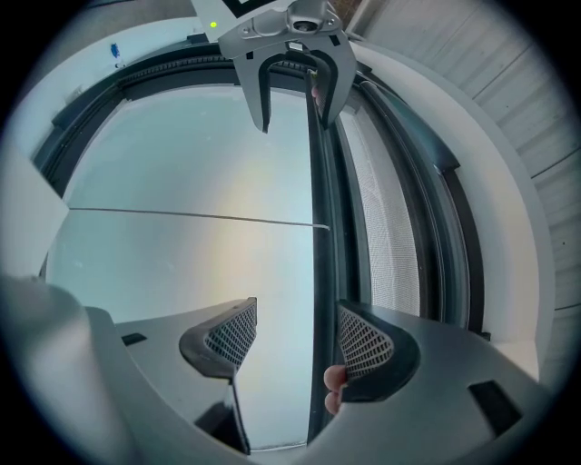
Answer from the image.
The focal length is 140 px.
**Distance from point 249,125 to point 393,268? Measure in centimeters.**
about 36.3 centimeters

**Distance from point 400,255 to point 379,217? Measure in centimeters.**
about 7.8 centimeters

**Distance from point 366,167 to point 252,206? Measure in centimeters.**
about 24.9 centimeters

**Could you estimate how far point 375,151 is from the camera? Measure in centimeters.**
about 24.1 centimeters

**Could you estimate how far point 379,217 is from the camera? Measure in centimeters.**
about 22.8 centimeters

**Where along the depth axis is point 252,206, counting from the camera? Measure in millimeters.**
about 174 millimeters

